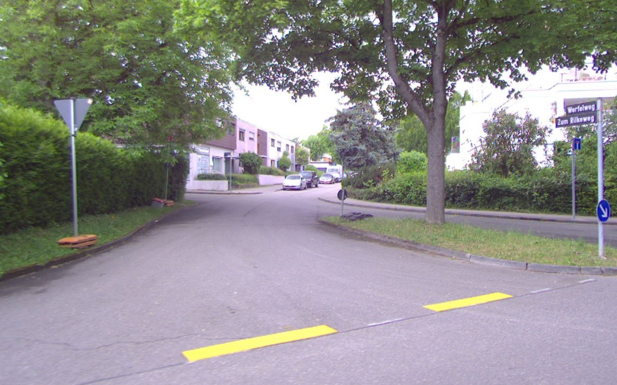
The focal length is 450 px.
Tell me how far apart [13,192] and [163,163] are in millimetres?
12190

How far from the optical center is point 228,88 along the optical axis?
23.5 m

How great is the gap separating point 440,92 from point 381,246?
4628 millimetres

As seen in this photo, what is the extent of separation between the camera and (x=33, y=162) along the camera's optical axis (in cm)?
907

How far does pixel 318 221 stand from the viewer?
14966 mm

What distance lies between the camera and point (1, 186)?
8218mm

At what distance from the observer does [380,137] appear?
1196 inches

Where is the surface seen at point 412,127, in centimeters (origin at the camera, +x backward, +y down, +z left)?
(-5531, -763, -1265)

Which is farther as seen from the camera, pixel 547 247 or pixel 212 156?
pixel 212 156

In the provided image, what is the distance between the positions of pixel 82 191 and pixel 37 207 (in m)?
2.32

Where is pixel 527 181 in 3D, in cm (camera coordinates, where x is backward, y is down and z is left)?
(-1997, -49, -955)

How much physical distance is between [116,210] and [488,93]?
40505mm

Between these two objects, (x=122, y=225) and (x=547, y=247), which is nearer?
(x=547, y=247)

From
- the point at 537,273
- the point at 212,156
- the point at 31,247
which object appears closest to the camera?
the point at 537,273

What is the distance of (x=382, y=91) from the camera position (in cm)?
1719

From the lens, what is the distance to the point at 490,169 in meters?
21.7

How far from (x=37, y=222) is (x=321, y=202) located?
585 inches

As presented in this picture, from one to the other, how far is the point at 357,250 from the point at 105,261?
4855 mm

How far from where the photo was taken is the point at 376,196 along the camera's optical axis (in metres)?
24.7

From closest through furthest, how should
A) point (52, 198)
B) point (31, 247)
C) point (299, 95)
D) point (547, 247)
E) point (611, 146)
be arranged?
point (31, 247), point (547, 247), point (52, 198), point (299, 95), point (611, 146)

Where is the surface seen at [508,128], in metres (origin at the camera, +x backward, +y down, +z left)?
(-21.16, -2.87, -9.25)

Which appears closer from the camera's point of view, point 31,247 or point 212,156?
point 31,247

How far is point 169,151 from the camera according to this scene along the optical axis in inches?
806
